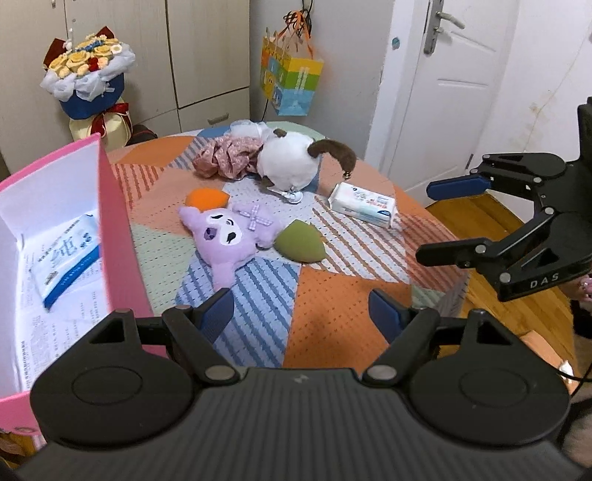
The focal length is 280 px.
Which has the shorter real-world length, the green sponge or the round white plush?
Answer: the green sponge
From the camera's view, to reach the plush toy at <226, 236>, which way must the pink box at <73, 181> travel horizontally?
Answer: right
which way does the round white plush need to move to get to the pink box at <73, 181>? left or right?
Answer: left
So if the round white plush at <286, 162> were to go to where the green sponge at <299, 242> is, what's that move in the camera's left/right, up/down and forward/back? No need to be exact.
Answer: right 1 centimetre, down 9 centimetres, back 3 centimetres
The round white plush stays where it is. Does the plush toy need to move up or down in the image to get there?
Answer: up
